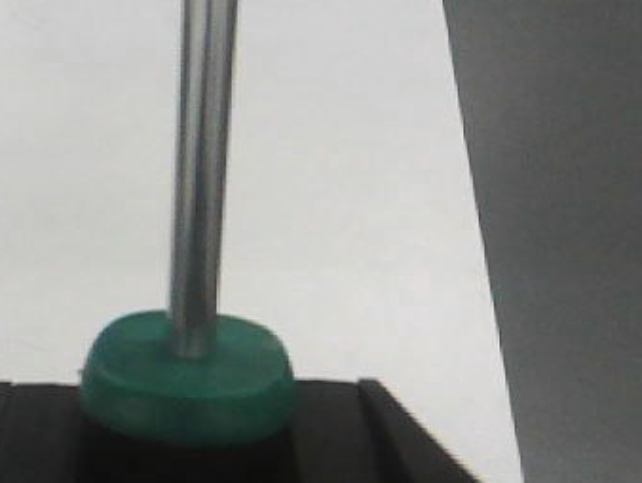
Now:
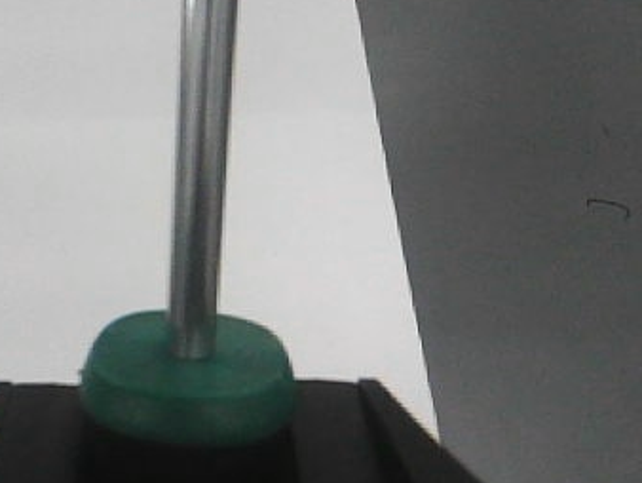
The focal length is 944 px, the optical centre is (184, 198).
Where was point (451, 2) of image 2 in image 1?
[533, 59]
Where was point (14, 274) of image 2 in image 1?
hidden
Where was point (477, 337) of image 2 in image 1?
[555, 444]
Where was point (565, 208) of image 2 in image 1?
out of view
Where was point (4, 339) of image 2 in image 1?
out of view
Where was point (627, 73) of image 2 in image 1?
out of view
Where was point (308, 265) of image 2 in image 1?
hidden
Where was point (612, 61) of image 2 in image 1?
out of view
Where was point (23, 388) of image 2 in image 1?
on the gripper
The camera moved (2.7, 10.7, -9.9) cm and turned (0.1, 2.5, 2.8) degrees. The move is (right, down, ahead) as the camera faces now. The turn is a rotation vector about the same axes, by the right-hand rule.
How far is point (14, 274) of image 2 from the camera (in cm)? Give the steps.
Match in image 1: hidden, so can't triangulate
Depth ≈ 62.0 cm
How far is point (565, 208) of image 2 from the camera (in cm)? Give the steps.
Match in image 1: out of view, so can't triangulate
Depth ≈ 159.7 cm
